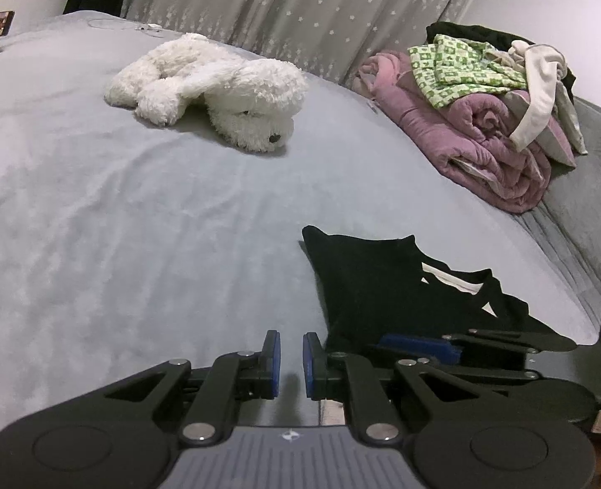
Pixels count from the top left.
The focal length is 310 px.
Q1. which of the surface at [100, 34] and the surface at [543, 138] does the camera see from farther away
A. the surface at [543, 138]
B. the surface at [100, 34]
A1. A

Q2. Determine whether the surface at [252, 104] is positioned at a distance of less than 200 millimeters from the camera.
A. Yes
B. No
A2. B

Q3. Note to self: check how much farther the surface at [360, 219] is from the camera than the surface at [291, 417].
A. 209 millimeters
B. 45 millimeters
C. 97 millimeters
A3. A

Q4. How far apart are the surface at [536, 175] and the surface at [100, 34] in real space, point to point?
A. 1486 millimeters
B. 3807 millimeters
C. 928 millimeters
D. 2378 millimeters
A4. A

